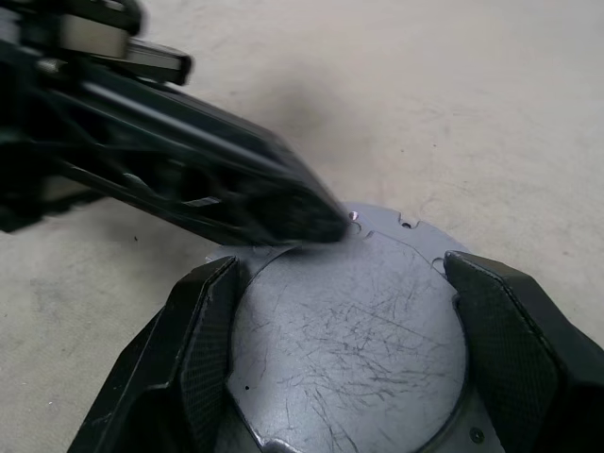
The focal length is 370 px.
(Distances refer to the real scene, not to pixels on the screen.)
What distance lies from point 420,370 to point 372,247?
34 millimetres

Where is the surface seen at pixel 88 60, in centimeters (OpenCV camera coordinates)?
(-4.9, -3.9, 8.7)

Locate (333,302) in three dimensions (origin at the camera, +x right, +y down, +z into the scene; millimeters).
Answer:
(9, 19, 93)

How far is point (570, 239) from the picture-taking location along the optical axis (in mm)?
144

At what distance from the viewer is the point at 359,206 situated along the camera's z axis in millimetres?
111

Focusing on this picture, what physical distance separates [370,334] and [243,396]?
32mm

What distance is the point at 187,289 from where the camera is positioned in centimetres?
7.7

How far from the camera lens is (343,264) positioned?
0.325 feet

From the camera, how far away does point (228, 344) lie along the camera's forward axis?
0.293ft

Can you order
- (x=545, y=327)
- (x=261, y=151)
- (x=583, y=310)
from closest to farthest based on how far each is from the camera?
(x=545, y=327), (x=261, y=151), (x=583, y=310)

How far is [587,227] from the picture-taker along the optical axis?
0.15 metres

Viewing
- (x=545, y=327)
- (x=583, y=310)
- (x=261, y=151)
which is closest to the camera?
(x=545, y=327)

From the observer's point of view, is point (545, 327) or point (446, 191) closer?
point (545, 327)

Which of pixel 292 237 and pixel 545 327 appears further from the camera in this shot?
pixel 292 237

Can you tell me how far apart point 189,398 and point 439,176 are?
5.48 inches

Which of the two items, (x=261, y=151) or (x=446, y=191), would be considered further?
(x=446, y=191)

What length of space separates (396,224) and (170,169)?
0.208 feet

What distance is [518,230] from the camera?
146mm

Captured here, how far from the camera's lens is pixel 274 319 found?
0.09 meters

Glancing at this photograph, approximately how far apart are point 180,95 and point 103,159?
24 mm

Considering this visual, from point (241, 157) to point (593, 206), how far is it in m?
0.15

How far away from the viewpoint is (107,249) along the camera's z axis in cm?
14.0

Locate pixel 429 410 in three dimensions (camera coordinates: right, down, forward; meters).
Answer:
(0.028, 0.039, 0.078)
